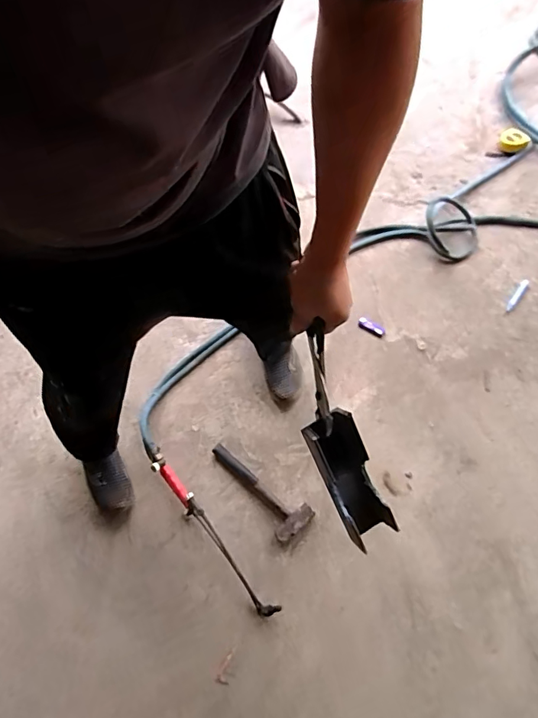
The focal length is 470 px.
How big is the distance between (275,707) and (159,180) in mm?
1173

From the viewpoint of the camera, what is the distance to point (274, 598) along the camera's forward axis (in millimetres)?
1129

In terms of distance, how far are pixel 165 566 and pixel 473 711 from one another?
776 mm

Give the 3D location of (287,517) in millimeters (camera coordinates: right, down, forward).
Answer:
(46, 403, 1192)

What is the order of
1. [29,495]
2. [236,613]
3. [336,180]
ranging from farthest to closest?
1. [29,495]
2. [236,613]
3. [336,180]

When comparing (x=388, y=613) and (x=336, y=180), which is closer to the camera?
(x=336, y=180)

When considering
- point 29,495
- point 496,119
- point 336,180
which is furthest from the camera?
point 496,119

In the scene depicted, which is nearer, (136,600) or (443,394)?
(136,600)

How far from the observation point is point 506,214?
1541 mm

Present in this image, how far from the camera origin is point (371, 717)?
1.043m

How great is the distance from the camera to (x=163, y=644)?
42.80 inches

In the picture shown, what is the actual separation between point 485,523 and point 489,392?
0.358 meters

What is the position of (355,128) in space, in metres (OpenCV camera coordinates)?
(0.082, -0.219, 0.445)

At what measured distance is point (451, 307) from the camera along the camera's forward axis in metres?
1.411

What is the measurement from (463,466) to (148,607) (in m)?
0.876

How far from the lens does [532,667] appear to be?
1088 mm

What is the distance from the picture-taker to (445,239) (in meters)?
1.433

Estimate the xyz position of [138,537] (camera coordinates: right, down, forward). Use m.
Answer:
(-0.336, 0.459, 1.202)

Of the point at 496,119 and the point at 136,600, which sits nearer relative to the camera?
the point at 136,600

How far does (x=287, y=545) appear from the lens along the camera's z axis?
118.3 centimetres

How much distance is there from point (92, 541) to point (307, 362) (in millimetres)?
735

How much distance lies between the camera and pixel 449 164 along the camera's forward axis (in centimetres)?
160.4

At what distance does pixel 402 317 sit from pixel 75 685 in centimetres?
125.2
